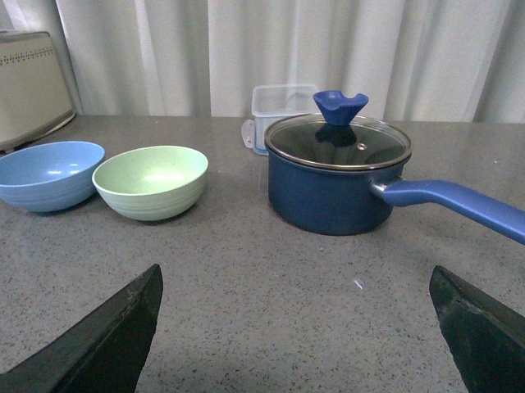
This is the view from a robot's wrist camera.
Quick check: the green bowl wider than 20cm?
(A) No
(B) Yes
(A) No
